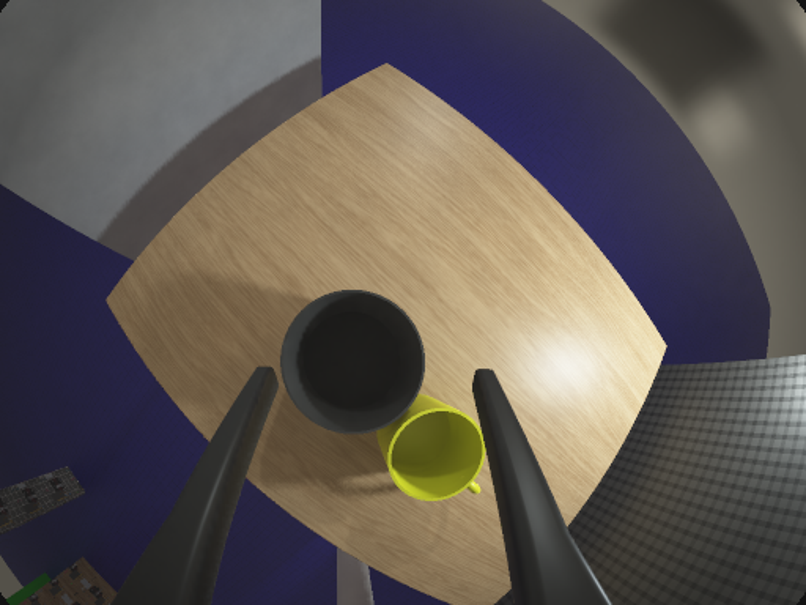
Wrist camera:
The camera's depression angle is 76 deg.
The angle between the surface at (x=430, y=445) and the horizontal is 0 deg.
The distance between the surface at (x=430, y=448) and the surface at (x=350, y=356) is 5.7 inches.
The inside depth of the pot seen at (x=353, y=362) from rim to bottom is 3.6 inches.
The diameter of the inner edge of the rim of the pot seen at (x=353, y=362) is 4.7 inches.
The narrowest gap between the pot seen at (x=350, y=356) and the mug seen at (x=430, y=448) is 0.2 inches.
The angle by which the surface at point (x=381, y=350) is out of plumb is 90 deg.
